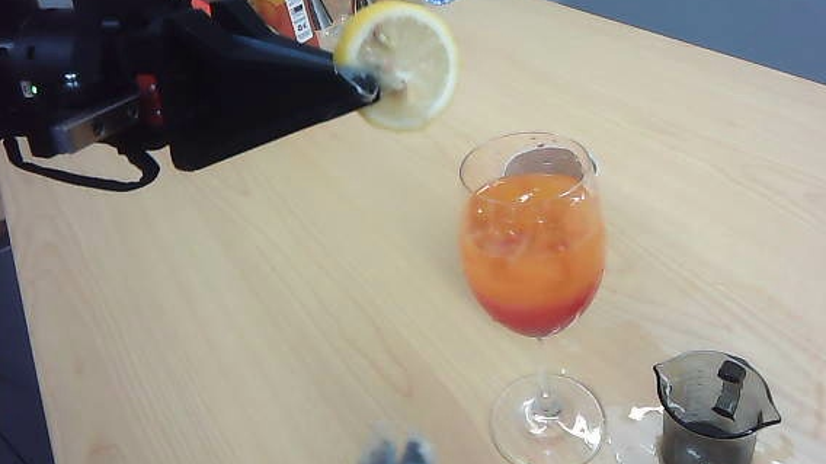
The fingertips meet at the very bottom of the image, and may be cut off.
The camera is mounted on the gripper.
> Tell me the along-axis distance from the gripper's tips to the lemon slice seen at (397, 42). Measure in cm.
20.5 cm.
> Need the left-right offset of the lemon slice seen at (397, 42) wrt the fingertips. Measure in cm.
Left 2.2 cm.
